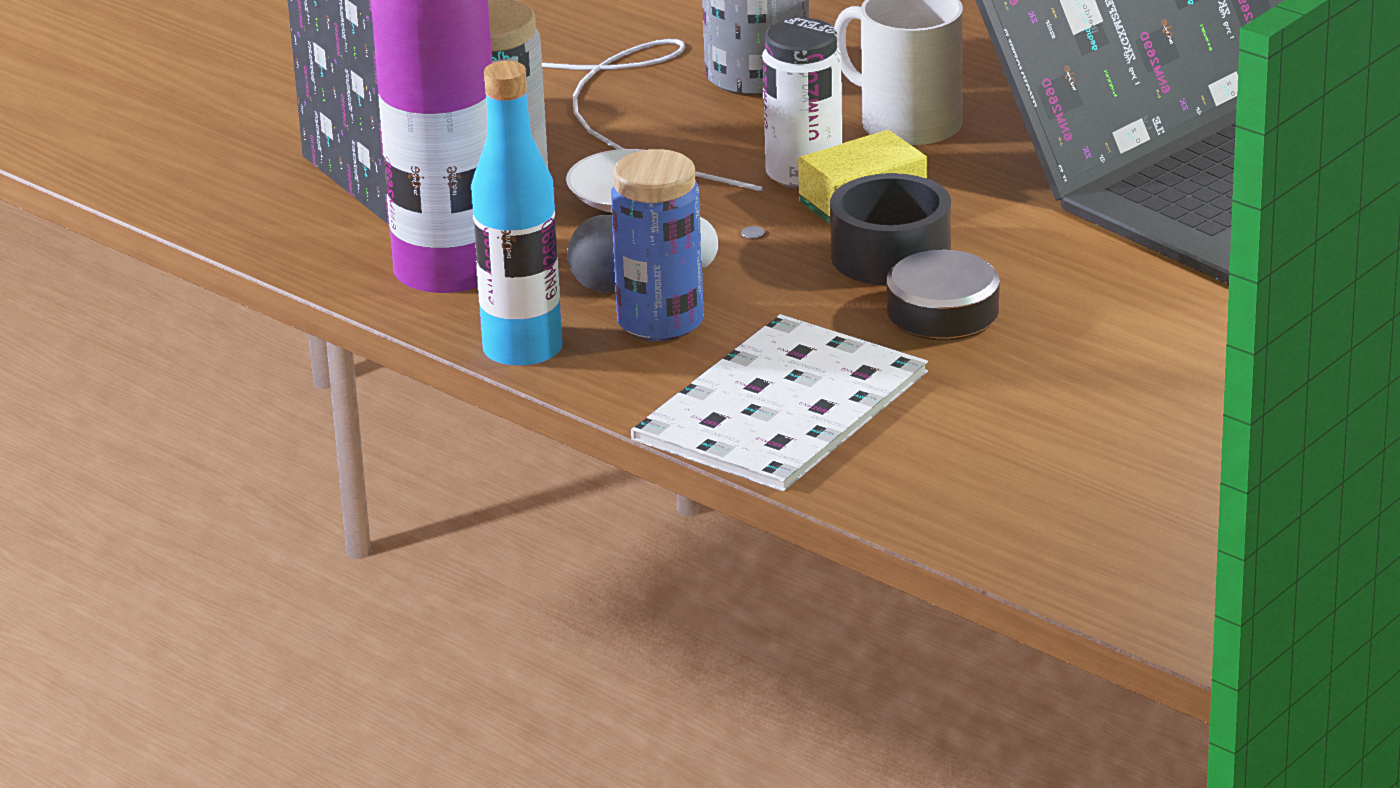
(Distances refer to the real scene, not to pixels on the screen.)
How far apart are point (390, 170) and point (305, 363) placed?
70.94 inches

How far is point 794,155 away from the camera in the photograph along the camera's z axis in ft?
10.224

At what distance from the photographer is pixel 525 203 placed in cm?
284.6

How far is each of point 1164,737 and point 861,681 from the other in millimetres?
331

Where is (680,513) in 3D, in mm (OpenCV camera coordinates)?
(-22, 136, 4443)

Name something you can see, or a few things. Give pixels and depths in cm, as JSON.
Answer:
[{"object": "jar", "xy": [657, 245], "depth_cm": 288.9}, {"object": "bottle", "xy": [515, 229], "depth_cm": 285.5}]

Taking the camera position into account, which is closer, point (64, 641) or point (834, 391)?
point (834, 391)

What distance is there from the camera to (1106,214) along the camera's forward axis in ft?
10.040

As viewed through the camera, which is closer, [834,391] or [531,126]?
[834,391]

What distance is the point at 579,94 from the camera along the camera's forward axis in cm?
329.5

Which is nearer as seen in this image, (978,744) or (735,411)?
(735,411)

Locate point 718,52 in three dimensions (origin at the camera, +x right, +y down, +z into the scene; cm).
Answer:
(1.6, -28.6, 326.8)

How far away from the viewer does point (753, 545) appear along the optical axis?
4.384 meters

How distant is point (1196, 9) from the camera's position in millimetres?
3196

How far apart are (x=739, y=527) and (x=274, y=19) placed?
3.830 ft

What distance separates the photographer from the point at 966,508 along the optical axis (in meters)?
2.727

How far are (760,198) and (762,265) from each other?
0.110m

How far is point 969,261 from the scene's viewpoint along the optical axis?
295.6 cm
